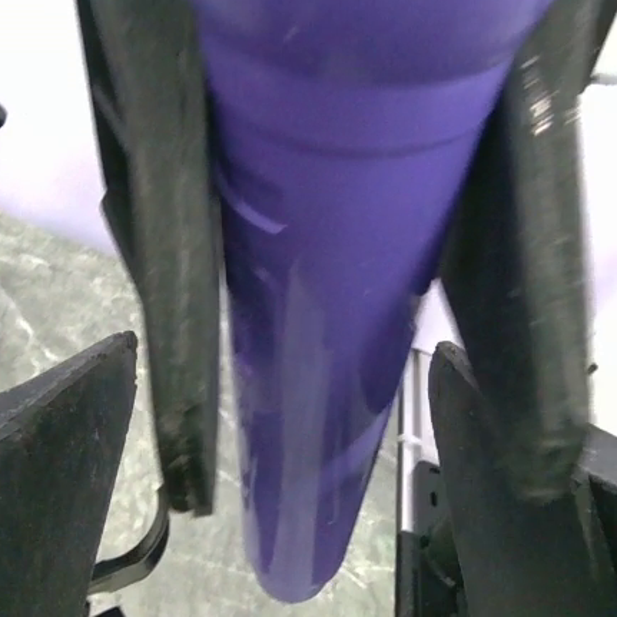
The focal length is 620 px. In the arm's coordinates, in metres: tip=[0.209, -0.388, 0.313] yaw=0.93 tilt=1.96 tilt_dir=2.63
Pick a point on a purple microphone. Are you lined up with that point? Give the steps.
Purple microphone: pixel (364, 26)
Where the gripper would land if lowered vertically: below the image
Offset right in the image: about -0.014 m
Offset up in the image: about -0.064 m (as if seen from straight overhead; perspective puts the point's pixel above the landing spot)
Image right, in the arm's axes = (cos(yaw), sin(yaw)) = (cos(0.93), sin(0.93)) = (0.598, 0.802)
Image up, in the arm's axes = (-sin(yaw), cos(yaw)) = (-0.802, 0.598)
Move = offset right * image right + offset up * image up = -0.014 * (0.598, 0.802) + (-0.064) * (-0.802, 0.598) = (0.043, -0.050) m
New position = tip + move = (0.209, -0.388) + (0.043, -0.050) = (0.252, -0.438) m
Length of the move = sqrt(0.043^2 + (-0.050)^2) = 0.066 m
Lined up (within 0.02 m)? 0.066 >= 0.02, so no
